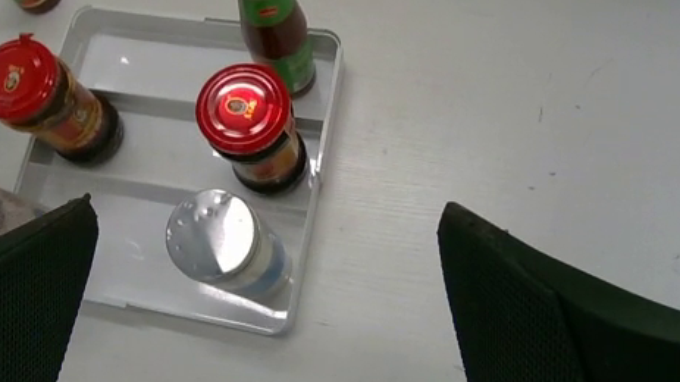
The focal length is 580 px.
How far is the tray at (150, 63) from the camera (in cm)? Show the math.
True size ~ 26.9 cm
Edge pixels: (145, 308), (199, 21)
Size in pixels = sqrt((199 - 145)**2 + (308 - 21)**2) = 292 px
Distance from the camera = focal length * true size / size in pixels = 580 * 26.9 / 292 = 53.4 cm
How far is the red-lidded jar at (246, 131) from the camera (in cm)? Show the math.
True size ~ 5.8 cm
Edge pixels: (211, 142), (293, 118)
Size in pixels = sqrt((293 - 211)**2 + (142 - 118)**2) = 85 px
Distance from the camera = focal length * true size / size in pixels = 580 * 5.8 / 85 = 39.6 cm
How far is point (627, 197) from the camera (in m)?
0.47
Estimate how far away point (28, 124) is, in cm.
44.0
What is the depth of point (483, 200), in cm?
49.0
